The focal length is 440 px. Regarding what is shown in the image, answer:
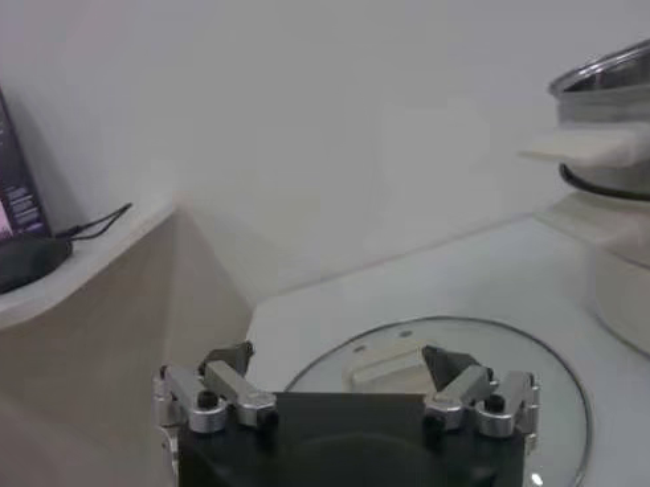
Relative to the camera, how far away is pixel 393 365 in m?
0.377

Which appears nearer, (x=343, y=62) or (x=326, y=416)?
(x=326, y=416)

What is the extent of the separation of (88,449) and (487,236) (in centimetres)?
85.7

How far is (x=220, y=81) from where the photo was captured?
0.630m

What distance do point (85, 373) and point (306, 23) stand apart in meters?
0.717

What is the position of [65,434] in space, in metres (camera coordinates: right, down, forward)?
(-0.512, 0.377, 0.847)

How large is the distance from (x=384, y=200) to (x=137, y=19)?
44.1 cm

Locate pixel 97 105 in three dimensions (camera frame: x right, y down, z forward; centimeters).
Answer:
(-34.3, -20.8, 65.1)

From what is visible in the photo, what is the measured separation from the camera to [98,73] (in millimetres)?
637

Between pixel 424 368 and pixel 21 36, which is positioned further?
pixel 21 36

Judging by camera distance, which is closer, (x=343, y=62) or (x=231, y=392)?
(x=231, y=392)

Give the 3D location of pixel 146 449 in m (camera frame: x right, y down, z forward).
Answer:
(-0.354, 0.407, 0.852)

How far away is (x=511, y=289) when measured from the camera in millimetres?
509

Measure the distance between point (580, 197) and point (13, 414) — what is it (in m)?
1.018

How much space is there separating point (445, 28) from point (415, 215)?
0.866 ft

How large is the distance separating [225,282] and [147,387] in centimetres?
26.8

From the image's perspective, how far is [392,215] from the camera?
68.0 cm

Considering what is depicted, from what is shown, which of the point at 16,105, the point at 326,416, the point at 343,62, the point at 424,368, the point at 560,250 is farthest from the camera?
the point at 16,105

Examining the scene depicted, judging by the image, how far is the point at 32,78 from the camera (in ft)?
2.115

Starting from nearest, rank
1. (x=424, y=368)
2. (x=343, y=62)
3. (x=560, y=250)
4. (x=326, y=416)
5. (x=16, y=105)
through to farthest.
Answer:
(x=326, y=416)
(x=424, y=368)
(x=560, y=250)
(x=343, y=62)
(x=16, y=105)

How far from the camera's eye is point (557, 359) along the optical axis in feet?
1.271

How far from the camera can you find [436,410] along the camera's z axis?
0.475 ft

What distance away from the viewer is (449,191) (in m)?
0.663
